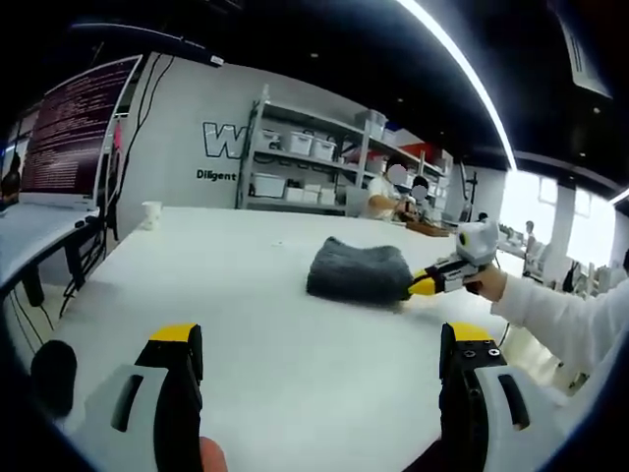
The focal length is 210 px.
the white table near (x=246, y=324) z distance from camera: 24.8 cm.
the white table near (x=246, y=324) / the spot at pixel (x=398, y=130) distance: 480.5 cm.
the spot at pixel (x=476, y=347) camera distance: 6.7 cm.
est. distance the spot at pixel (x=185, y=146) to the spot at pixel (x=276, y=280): 260.4 cm.
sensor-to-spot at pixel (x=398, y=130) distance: 394.4 cm.
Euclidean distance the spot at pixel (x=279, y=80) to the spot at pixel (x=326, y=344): 327.9 cm.
